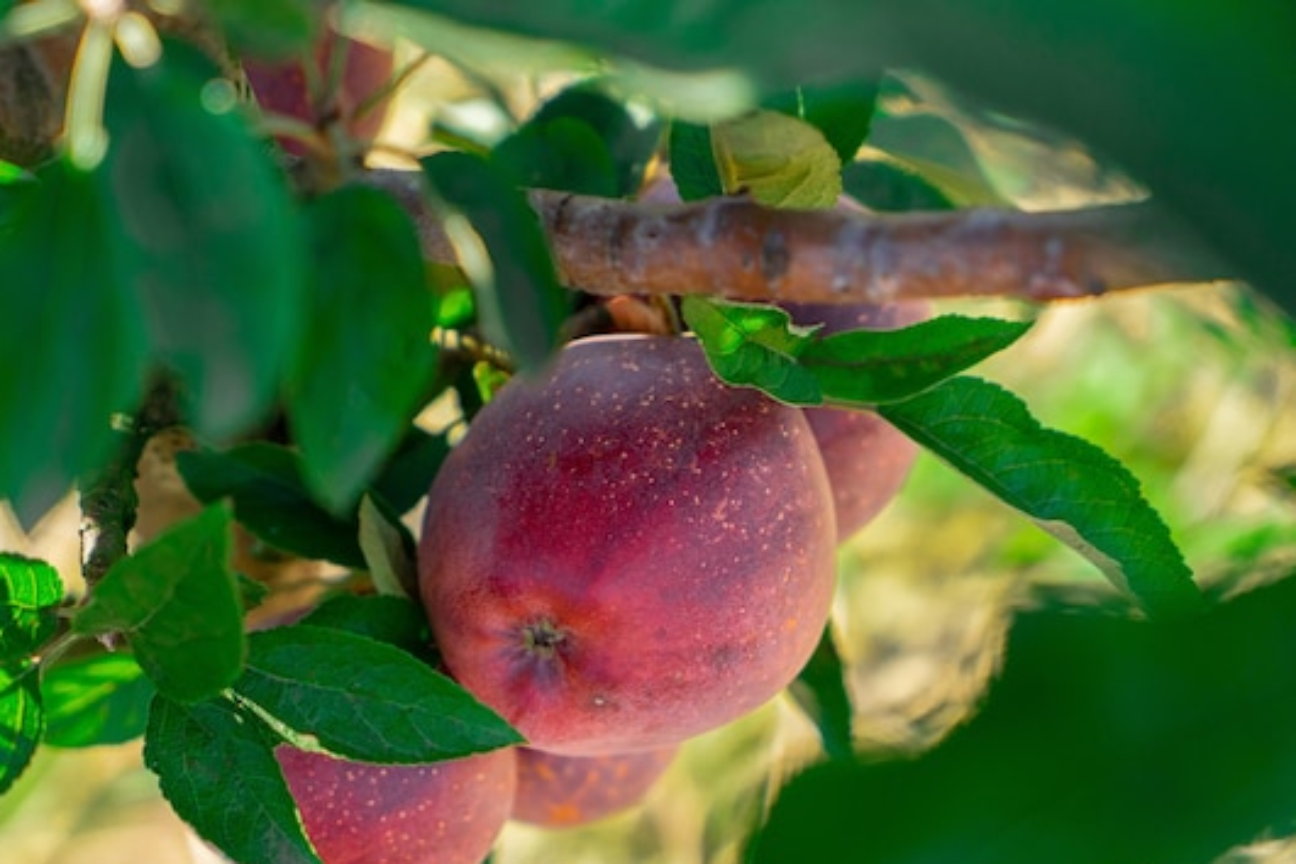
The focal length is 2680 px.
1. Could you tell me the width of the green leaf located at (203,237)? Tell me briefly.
Roughly 4.3 cm.
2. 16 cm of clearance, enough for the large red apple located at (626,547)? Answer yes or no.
Yes
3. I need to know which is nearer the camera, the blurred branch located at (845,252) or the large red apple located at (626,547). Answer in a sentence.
The blurred branch is nearer.
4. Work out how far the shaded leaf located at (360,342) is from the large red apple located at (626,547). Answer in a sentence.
That's roughly 17.3 cm.
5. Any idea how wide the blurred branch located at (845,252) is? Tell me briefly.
roughly 1.4 cm
